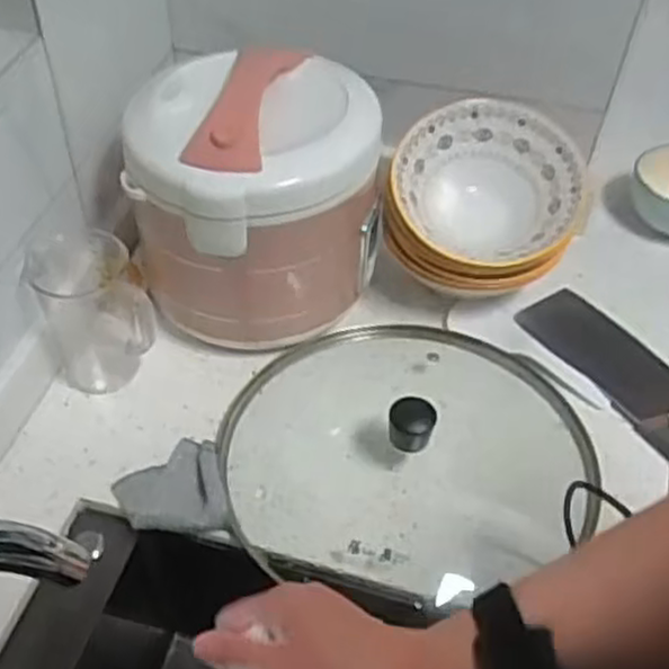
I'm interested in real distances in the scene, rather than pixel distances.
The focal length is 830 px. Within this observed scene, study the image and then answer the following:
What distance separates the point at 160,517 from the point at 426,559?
0.23m

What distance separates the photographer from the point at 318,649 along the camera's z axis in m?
0.41

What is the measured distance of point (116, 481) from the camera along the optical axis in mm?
710

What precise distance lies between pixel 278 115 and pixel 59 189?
22.9 cm

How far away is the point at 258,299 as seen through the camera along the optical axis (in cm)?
76.1

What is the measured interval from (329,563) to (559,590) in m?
0.30

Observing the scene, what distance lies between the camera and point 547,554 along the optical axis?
68.8 centimetres

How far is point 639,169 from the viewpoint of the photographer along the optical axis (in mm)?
954

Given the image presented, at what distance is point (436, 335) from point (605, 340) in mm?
171

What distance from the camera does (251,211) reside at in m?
0.68

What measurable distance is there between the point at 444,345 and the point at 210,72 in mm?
339

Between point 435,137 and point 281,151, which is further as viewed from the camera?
point 435,137

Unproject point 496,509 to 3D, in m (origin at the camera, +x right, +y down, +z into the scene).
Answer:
(0.139, 0.153, 0.722)

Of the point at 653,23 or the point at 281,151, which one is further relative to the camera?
the point at 653,23

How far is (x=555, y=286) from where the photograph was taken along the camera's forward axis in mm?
900

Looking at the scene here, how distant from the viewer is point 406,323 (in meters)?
0.86

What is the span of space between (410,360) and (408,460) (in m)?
0.12

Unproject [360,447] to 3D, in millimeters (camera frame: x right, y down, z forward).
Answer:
(23, 105, 756)

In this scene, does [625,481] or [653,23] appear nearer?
[625,481]

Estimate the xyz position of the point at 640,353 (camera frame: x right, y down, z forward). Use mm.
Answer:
(300, 22, 858)

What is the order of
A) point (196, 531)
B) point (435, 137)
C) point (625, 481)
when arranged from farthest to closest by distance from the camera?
point (435, 137) > point (625, 481) > point (196, 531)

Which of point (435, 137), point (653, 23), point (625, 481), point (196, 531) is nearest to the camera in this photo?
point (196, 531)

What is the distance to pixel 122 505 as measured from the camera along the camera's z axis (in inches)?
27.37
